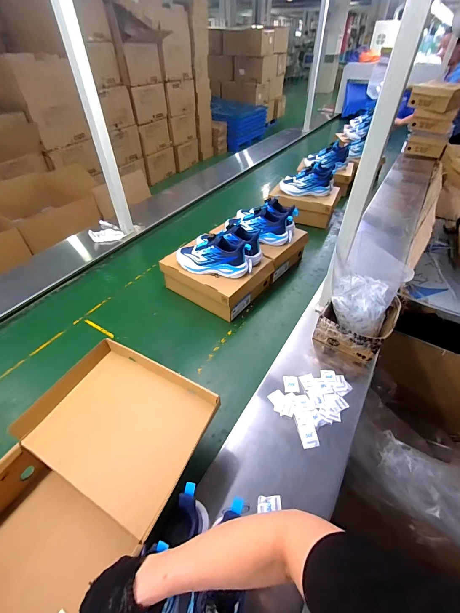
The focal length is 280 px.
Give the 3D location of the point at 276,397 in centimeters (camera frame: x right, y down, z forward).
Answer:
(11.2, 22.0, 68.5)

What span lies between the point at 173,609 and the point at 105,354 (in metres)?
0.453

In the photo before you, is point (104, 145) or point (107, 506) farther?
point (104, 145)

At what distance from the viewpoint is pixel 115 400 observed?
1.953 feet

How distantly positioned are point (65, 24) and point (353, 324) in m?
1.144

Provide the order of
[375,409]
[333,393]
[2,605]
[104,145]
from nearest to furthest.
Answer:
[2,605] < [333,393] < [375,409] < [104,145]

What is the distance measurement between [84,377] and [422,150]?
2.453m

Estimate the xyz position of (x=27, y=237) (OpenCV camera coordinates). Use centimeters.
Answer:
(-119.6, -41.0, 166.9)

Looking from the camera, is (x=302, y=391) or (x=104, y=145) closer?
(x=302, y=391)

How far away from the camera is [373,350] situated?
27.96 inches

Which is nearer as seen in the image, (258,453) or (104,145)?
(258,453)

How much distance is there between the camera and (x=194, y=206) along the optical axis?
1604 mm

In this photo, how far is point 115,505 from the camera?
19.02 inches

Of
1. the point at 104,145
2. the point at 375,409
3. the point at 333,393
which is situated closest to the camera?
the point at 333,393

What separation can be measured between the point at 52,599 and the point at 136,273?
882mm

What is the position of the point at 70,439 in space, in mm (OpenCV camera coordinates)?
(-308, 257, 546)

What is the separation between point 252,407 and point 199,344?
0.255 metres

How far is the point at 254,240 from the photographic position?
0.882 metres

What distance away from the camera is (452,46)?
1904 mm

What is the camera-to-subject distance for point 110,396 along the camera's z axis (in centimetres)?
59.8

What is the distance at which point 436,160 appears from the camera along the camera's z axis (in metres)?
1.893

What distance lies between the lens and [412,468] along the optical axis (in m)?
0.665

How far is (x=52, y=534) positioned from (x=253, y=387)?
1.604 feet
